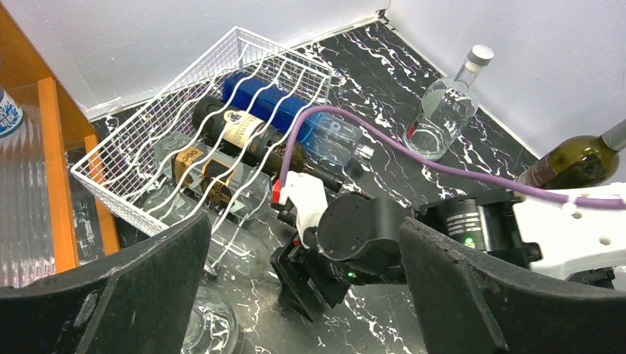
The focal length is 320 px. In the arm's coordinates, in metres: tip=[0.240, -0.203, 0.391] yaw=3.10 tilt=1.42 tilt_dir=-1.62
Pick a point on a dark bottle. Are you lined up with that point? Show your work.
Dark bottle: at (242, 125)
Where the gripper would land if lowered vertically: (277, 323)
Gap right in the image ≈ -0.079 m
Gap up in the image ≈ 0.303 m
Image right, in the arm's axes = (cos(yaw), sin(yaw)) = (cos(3.10), sin(3.10)) = (-0.999, 0.042)
Image up, in the arm's axes = (-sin(yaw), cos(yaw)) = (-0.042, -0.999)
Move = gap right × image right + gap up × image up = -0.079 × (-0.999, 0.042) + 0.303 × (-0.042, -0.999) = (0.066, -0.306) m
Target = tip + move = (0.240, -0.203) + (0.066, -0.306) = (0.306, -0.509) m
Distance to move = √(0.066² + (-0.306)²) = 0.313 m
Lined up (within 0.02 m)? 0.313 ≥ 0.02, so no
